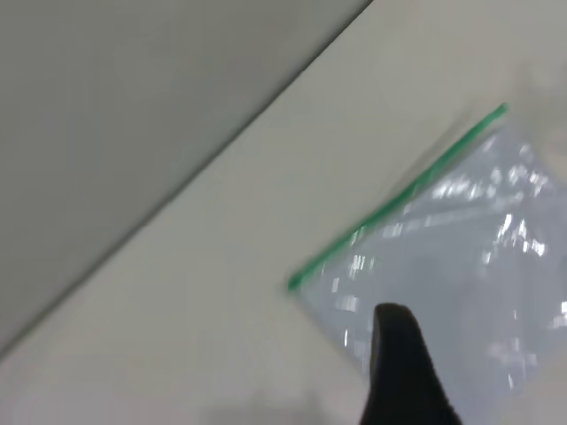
| the bag at [461, 265] depth (millimeters) | 564 |
| the spot at [10, 219] z distance from camera (millimeters) | 416 |
| the spot at [203, 334] depth (from camera) (millimeters) | 564 |
